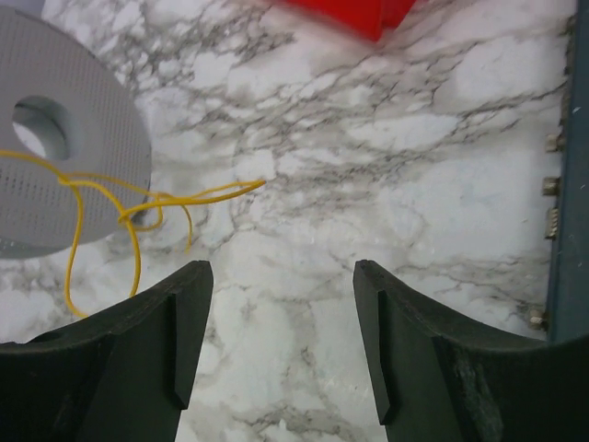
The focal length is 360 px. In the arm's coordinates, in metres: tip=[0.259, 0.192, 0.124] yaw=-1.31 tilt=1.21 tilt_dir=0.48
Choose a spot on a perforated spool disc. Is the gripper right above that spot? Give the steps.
Perforated spool disc: at (58, 92)
Going straight down, the gripper lands at: (369, 292)
Gap right in the image ~ -0.230 m
Gap up in the image ~ 0.173 m
Image right, in the arm's axes = (cos(yaw), sin(yaw)) = (cos(-1.31), sin(-1.31)) = (0.258, -0.966)
Image up, in the arm's axes = (-sin(yaw), cos(yaw)) = (0.966, 0.258)
Move = gap right * image right + gap up * image up = -0.230 * (0.258, -0.966) + 0.173 * (0.966, 0.258) = (0.108, 0.267) m
New position = tip + move = (0.259, 0.192) + (0.108, 0.267) = (0.367, 0.459) m
Distance to move = sqrt(0.108**2 + 0.267**2) = 0.288 m
Lined up (within 0.02 m)? 0.288 >= 0.02, so no
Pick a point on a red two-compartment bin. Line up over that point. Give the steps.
Red two-compartment bin: at (369, 17)
Going straight down, the gripper lands at: (369, 292)
Gap right in the image ~ 0.028 m
Gap up in the image ~ 0.174 m
Image right, in the arm's axes = (cos(yaw), sin(yaw)) = (cos(-1.31), sin(-1.31)) = (0.258, -0.966)
Image up, in the arm's axes = (-sin(yaw), cos(yaw)) = (0.966, 0.258)
Move = gap right * image right + gap up * image up = 0.028 * (0.258, -0.966) + 0.174 * (0.966, 0.258) = (0.175, 0.018) m
New position = tip + move = (0.259, 0.192) + (0.175, 0.018) = (0.434, 0.210) m
Distance to move = sqrt(0.175**2 + 0.018**2) = 0.176 m
Lined up before the move (within 0.02 m)? 0.176 >= 0.02, so no
